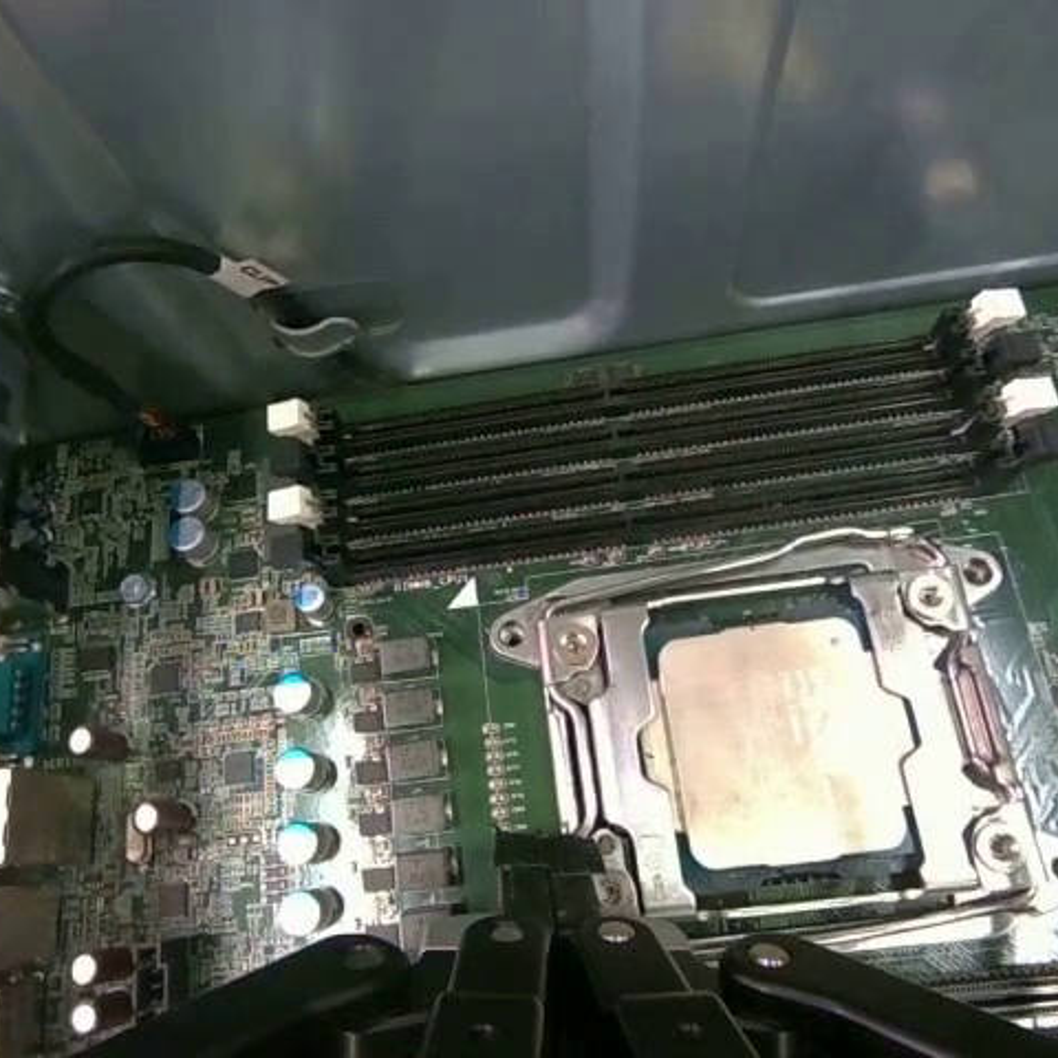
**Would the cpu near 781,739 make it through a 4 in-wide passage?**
yes

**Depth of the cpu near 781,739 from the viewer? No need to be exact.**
Estimated at 6 in.

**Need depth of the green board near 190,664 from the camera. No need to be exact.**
It's 7 in away.

